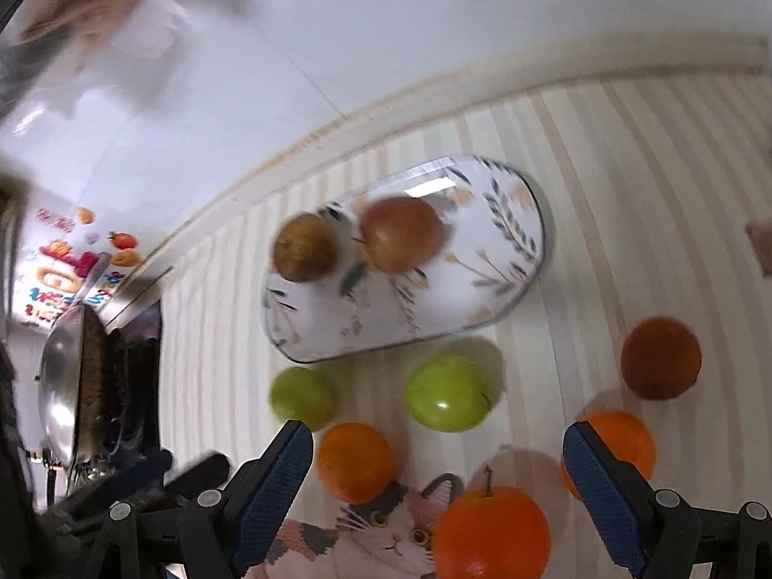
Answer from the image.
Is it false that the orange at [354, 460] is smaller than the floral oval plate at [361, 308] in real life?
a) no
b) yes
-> a)
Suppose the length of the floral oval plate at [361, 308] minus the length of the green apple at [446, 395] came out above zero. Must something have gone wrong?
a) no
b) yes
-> a)
